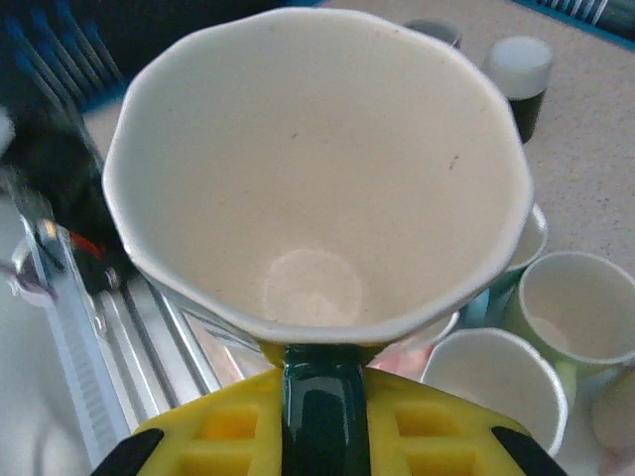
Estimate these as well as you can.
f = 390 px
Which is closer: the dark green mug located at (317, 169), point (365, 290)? The dark green mug located at (317, 169).
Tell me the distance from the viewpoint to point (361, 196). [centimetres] 12.9 centimetres.
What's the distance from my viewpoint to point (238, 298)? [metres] 0.137 metres.
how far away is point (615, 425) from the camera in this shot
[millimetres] 261 millimetres.
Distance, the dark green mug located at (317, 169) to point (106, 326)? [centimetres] 39.5 centimetres.
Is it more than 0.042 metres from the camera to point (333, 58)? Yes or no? Yes.
